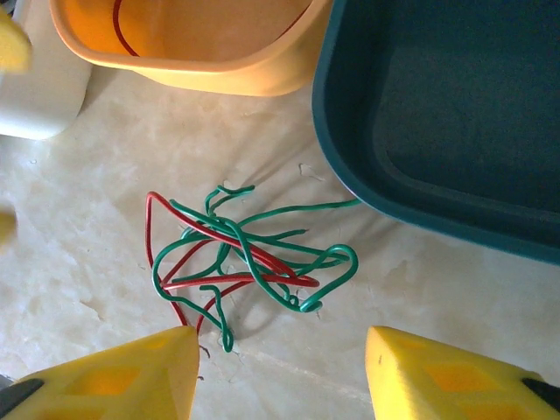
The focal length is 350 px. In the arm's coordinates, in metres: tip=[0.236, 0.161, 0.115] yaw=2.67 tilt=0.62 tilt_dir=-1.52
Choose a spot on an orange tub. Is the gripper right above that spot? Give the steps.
Orange tub: at (175, 62)
Spot straight below the gripper: (345, 290)
Gap right in the picture ≈ -0.064 m
Gap up in the picture ≈ 0.110 m
Picture right, in the arm's axes = (cos(yaw), sin(yaw)) = (cos(2.67), sin(2.67)) = (-0.891, 0.454)
Picture up, in the arm's axes = (-sin(yaw), cos(yaw)) = (-0.454, -0.891)
Move = gap right × picture right + gap up × picture up = -0.064 × (-0.891, 0.454) + 0.110 × (-0.454, -0.891) = (0.007, -0.127) m
New position = tip + move = (0.236, 0.161) + (0.007, -0.127) = (0.243, 0.034) m
Distance to move = √(0.007² + (-0.127)²) = 0.127 m
Lined up (within 0.02 m)? 0.127 ≥ 0.02, so no
